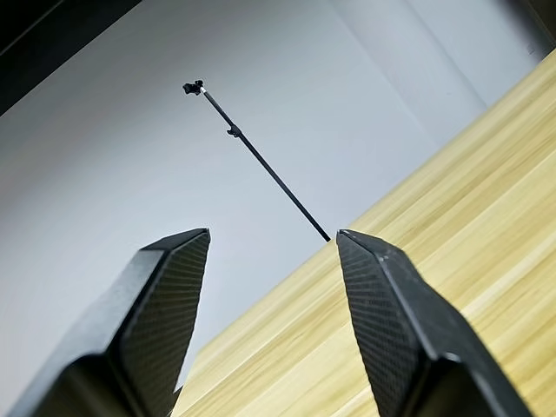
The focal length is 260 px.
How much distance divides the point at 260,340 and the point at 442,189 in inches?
22.01

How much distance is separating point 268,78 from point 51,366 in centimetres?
191.0

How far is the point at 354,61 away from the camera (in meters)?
1.743

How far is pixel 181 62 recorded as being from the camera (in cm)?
166.5

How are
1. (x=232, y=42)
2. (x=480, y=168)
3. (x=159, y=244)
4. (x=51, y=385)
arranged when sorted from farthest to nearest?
1. (x=232, y=42)
2. (x=480, y=168)
3. (x=159, y=244)
4. (x=51, y=385)

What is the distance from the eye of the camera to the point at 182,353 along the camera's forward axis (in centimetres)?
7.8

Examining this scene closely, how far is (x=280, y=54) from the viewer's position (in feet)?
5.583

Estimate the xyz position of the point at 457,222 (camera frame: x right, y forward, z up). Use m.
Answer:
(0.312, 0.463, 0.001)

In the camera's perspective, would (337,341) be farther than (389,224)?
No

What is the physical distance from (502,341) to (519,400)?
29.1 centimetres

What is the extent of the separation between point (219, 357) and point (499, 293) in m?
0.675

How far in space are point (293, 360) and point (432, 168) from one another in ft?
2.145

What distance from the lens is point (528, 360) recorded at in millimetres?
224

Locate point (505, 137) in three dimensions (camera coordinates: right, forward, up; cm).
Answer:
(51.0, 59.4, 19.4)

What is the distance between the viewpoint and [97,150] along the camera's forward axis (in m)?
1.675

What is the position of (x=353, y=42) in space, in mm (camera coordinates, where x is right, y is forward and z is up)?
(483, 1739, 1195)

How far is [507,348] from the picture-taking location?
24.5 cm

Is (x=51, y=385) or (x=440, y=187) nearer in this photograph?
(x=51, y=385)

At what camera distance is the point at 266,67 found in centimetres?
169.5

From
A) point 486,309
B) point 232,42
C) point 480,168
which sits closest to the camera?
point 486,309

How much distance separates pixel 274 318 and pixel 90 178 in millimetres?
1642

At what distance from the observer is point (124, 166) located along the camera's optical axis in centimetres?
167.4

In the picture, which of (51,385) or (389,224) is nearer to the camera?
(51,385)
